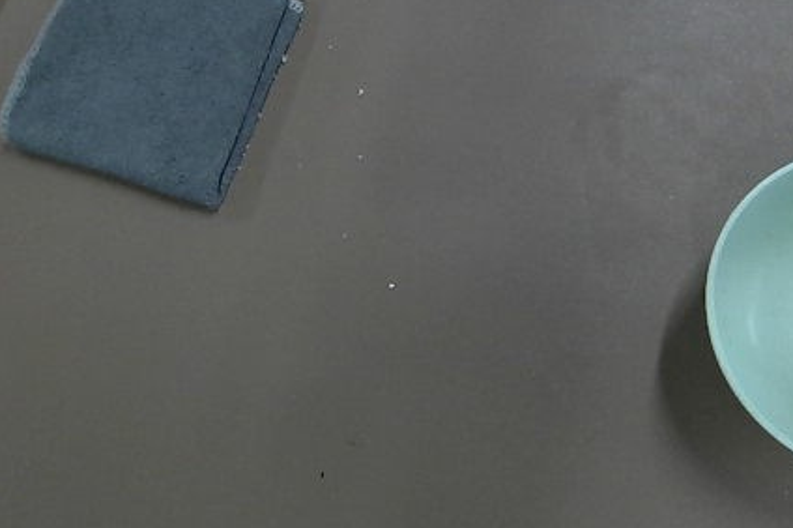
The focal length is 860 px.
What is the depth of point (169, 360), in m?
0.42
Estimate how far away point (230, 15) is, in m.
0.45
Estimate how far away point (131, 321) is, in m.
0.42
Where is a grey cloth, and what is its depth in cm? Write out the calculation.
Location: (144, 79)
Edge pixels: (44, 29), (264, 98)
Size in the image = √((264 − 44)² + (98 − 29)²) = 231 px
Real size ≈ 12.4 cm
Distance from the camera = focal length × real size ÷ size in the image = 860 × 12.4 ÷ 231 = 46.2 cm
